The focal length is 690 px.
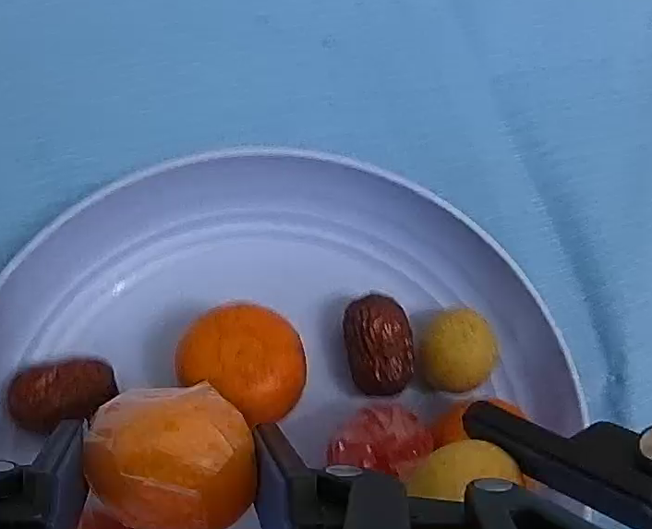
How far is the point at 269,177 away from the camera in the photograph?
21.6 centimetres

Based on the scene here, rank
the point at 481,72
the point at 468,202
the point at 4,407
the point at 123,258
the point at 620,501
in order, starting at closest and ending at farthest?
the point at 620,501, the point at 4,407, the point at 123,258, the point at 468,202, the point at 481,72

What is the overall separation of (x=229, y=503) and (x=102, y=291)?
10.0 centimetres

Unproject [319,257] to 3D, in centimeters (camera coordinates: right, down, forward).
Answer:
(-0.2, -0.2, 22.3)

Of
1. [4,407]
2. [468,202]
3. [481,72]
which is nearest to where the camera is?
[4,407]

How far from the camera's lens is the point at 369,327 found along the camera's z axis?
0.210 meters

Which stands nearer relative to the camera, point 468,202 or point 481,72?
point 468,202

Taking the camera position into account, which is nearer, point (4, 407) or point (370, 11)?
point (4, 407)

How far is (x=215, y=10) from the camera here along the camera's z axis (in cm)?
26.4

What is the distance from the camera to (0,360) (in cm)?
18.3

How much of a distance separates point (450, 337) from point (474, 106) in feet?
0.348

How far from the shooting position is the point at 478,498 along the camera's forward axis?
98 millimetres

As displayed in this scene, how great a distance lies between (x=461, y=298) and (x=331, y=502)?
130 mm

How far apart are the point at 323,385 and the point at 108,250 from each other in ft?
0.259

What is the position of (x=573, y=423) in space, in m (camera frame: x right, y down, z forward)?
(0.082, 0.050, 0.208)

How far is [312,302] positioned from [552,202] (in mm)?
110

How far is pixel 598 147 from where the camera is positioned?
276mm

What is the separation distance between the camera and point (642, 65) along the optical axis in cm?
29.9

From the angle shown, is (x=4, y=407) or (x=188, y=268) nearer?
(x=4, y=407)

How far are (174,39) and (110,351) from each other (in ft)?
0.422

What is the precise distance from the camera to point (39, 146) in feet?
0.751

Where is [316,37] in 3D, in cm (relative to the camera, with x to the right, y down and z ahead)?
(-0.1, -9.1, 26.8)

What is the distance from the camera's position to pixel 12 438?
7.11 inches
